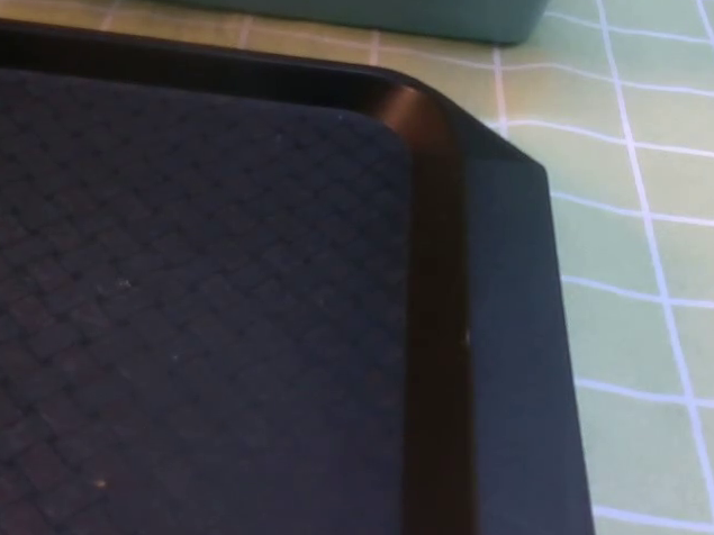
estimated depth of the spot at column 232, row 483 - 24 centimetres
the spot at column 419, row 138 depth estimate - 34 centimetres
point-to-point distance the spot at column 232, row 483–the spot at column 419, row 138 - 14 centimetres
real distance the spot at column 641, row 48 to the spot at column 46, row 506 - 29 centimetres
deeper object, the spot at column 133, row 468 vs the spot at column 641, row 48 - the spot at column 641, row 48
the spot at column 133, row 468 → the spot at column 598, row 509 length - 11 centimetres
the spot at column 300, row 463 depth (from camera) - 24 centimetres
the spot at column 598, row 509 depth - 25 centimetres
